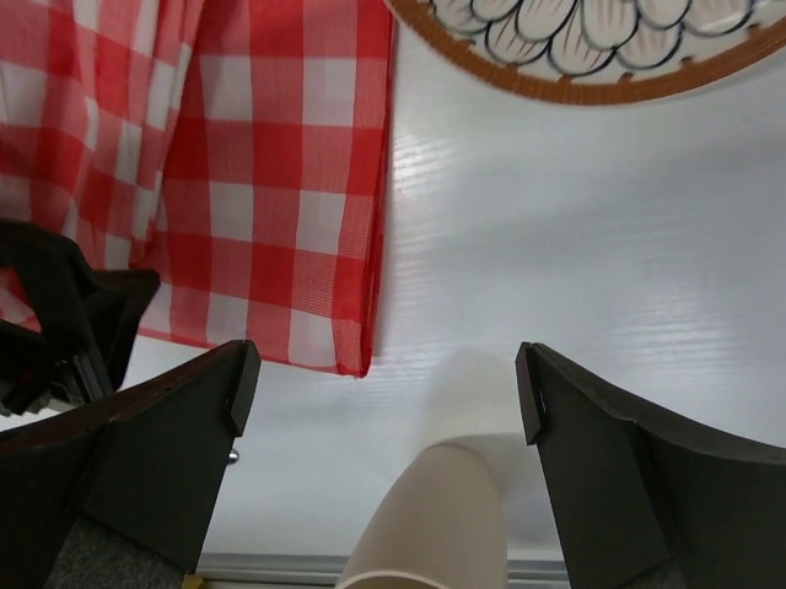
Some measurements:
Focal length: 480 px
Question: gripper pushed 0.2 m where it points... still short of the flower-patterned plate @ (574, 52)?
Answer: no

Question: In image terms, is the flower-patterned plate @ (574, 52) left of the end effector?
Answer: no

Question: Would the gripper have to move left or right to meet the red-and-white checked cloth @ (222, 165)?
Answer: left

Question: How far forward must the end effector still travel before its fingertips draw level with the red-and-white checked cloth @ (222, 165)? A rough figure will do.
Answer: approximately 14 cm

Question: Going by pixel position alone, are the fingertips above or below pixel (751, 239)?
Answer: below

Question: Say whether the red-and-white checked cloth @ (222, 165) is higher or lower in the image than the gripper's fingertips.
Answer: higher

